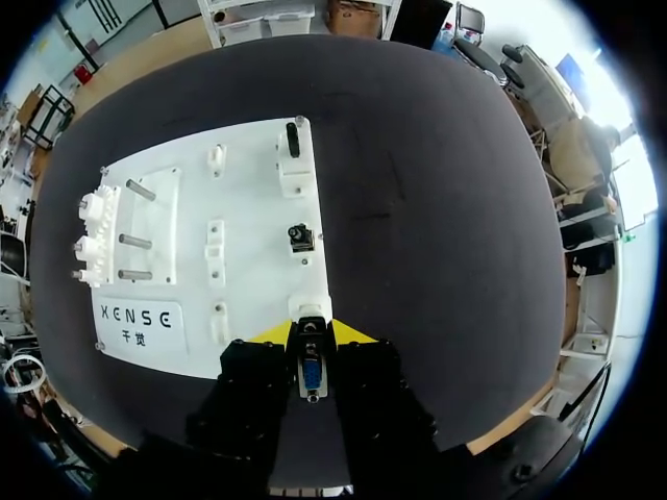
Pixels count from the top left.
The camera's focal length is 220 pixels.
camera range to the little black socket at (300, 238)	17 centimetres
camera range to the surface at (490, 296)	20 centimetres
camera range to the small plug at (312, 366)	9 centimetres
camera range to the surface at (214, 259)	17 centimetres
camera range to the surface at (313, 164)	18 centimetres
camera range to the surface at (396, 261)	20 centimetres
